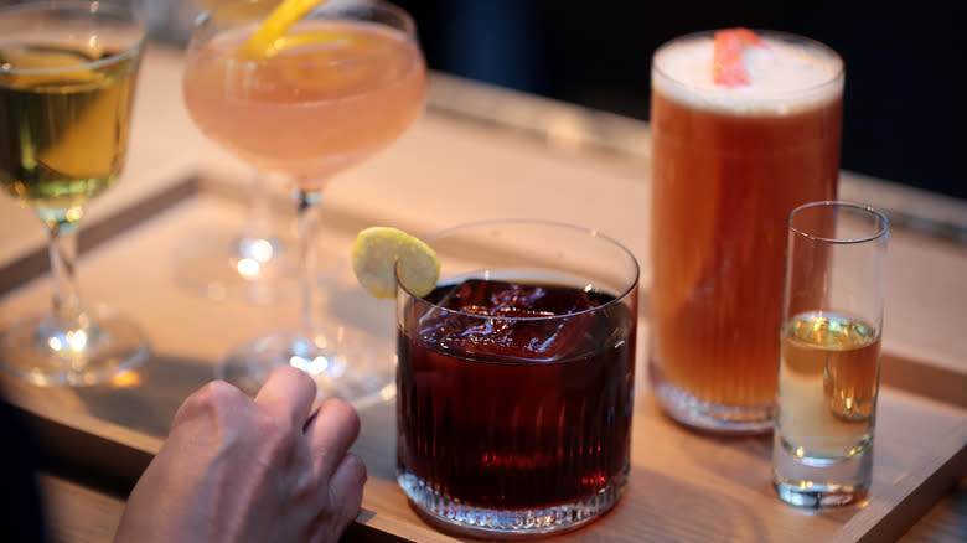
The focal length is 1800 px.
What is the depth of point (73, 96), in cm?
71.3
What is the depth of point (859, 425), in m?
0.635
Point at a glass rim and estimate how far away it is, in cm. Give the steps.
Pixel: (542, 223)
Opposite edges: (396, 268), (639, 270)
Apparent size = √((639 − 396)² + (270 − 268)²) = 243 px
Physical size ≈ 8.3 cm
Depth = focal length × physical size / apparent size = 1800 × 8.3 / 243 = 61.5 cm
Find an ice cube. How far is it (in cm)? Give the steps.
Pixel: (511, 321)
Opposite edges: (424, 322), (588, 321)
Apparent size = √((588 − 424)² + (322 − 321)²) = 164 px
Physical size ≈ 5.6 cm
Depth = focal length × physical size / apparent size = 1800 × 5.6 / 164 = 61.5 cm
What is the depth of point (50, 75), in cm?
70.9
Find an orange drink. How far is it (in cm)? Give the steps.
Pixel: (732, 217)
Opposite edges: (702, 425), (761, 35)
Apparent size = √((761 − 702)² + (425 − 35)²) = 394 px
Physical size ≈ 14.9 cm
Depth = focal length × physical size / apparent size = 1800 × 14.9 / 394 = 68.1 cm
